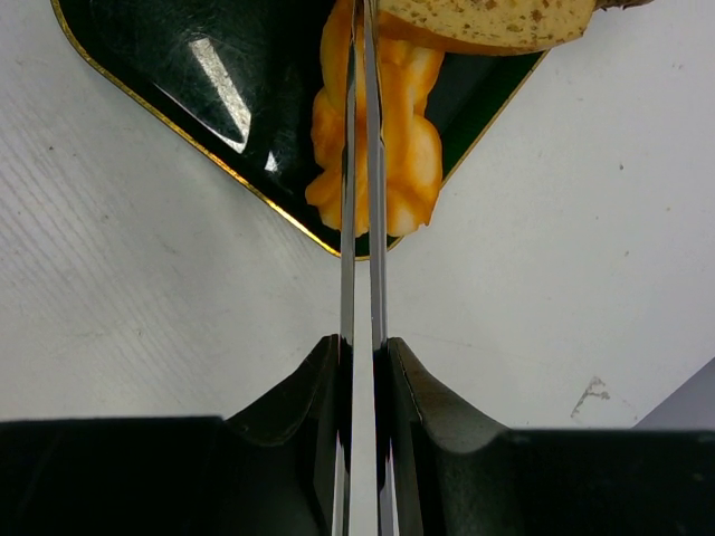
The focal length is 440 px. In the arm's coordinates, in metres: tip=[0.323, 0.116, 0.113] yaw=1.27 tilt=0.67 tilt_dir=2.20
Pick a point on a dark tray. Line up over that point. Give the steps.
Dark tray: pixel (225, 69)
Where the gripper would land: (283, 248)
Gap right in the image ≈ -0.022 m
Gap up in the image ≈ 0.086 m
Image right, in the arm's axes = (cos(yaw), sin(yaw)) = (cos(1.27), sin(1.27)) = (0.296, 0.955)
Image up, in the arm's axes = (-sin(yaw), cos(yaw)) = (-0.955, 0.296)
Move = gap right * image right + gap up * image up = -0.022 * (0.296, 0.955) + 0.086 * (-0.955, 0.296) = (-0.089, 0.004) m
Goal = tip + move = (0.323, 0.116) + (-0.089, 0.004) = (0.234, 0.120) m
Distance to move = sqrt((-0.089)^2 + 0.004^2) = 0.089 m
Lined up to begin with (within 0.02 m)? 0.089 >= 0.02, so no
